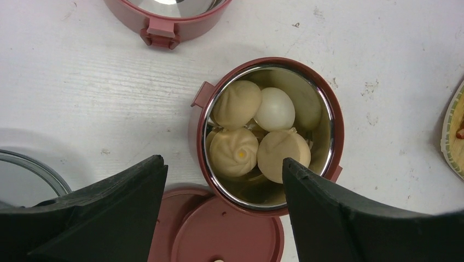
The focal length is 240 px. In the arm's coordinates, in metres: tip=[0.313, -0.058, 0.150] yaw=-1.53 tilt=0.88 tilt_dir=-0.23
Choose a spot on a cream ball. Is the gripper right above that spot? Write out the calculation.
Cream ball: pixel (237, 105)
Where the gripper would land: (206, 151)
Offset right in the picture ≈ 0.038 m
Offset up in the picture ≈ 0.041 m
Picture right, in the arm's axes = (cos(yaw), sin(yaw)) = (cos(-1.53), sin(-1.53)) = (0.041, -0.999)
Picture up, in the arm's axes = (-sin(yaw), cos(yaw)) = (0.999, 0.041)
Move = offset right · picture right + offset up · picture up = 0.038 · (0.041, -0.999) + 0.041 · (0.999, 0.041) = (0.043, -0.036) m
New position = tip + move = (0.313, -0.058) + (0.043, -0.036) = (0.356, -0.094) m
Distance to move = √(0.043² + (-0.036)²) = 0.056 m
Lined up (within 0.02 m)? 0.056 ≥ 0.02, so no
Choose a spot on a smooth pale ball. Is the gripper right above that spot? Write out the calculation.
Smooth pale ball: pixel (274, 117)
Where the gripper would land: (206, 151)
Offset right in the picture ≈ 0.085 m
Offset up in the picture ≈ 0.031 m
Picture right, in the arm's axes = (cos(yaw), sin(yaw)) = (cos(-1.53), sin(-1.53)) = (0.041, -0.999)
Picture up, in the arm's axes = (-sin(yaw), cos(yaw)) = (0.999, 0.041)
Move = offset right · picture right + offset up · picture up = 0.085 · (0.041, -0.999) + 0.031 · (0.999, 0.041) = (0.034, -0.084) m
New position = tip + move = (0.313, -0.058) + (0.034, -0.084) = (0.347, -0.142) m
Distance to move = √(0.034² + (-0.084)²) = 0.091 m
Lined up (within 0.02 m)? 0.091 ≥ 0.02, so no
